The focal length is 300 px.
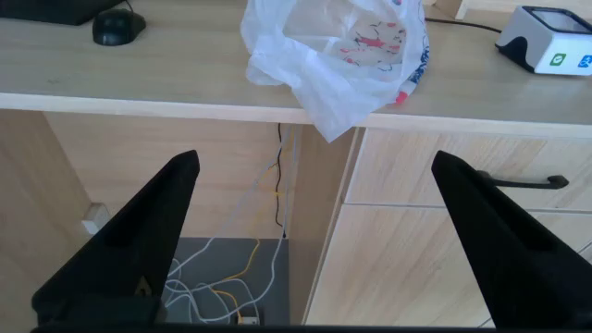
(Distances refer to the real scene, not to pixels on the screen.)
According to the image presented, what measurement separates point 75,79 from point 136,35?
12.5 centimetres

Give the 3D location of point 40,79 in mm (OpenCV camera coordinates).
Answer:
(-263, -95, 304)

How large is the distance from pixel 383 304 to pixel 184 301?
2.271 feet

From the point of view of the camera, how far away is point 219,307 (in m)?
0.993

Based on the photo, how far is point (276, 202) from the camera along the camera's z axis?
3.337 feet

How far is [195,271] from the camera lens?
106.6 cm

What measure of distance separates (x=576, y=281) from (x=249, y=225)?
3.523 ft

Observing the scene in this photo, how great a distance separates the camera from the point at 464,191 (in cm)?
11.0

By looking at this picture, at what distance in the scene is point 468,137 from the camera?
33.4 centimetres

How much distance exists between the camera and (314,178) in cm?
60.2

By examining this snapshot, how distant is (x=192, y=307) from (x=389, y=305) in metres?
0.669

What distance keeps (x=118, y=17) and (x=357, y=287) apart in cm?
56.6

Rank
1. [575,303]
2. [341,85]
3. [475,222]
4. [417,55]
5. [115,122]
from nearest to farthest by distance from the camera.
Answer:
1. [575,303]
2. [475,222]
3. [341,85]
4. [417,55]
5. [115,122]

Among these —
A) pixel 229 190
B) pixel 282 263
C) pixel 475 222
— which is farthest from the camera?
pixel 282 263

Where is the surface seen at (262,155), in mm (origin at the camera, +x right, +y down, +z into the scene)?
(-105, -46, 886)

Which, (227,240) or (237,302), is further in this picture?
(227,240)

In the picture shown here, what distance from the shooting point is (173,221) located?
0.104 m

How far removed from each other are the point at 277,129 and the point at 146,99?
1.815ft

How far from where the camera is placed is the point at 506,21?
2.022 ft

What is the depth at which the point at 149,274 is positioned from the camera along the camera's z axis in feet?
0.282

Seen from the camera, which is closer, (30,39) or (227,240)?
(30,39)

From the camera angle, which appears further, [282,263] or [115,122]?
[282,263]

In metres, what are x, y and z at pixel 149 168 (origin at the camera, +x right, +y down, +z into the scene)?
(-0.451, -0.009, 0.910)
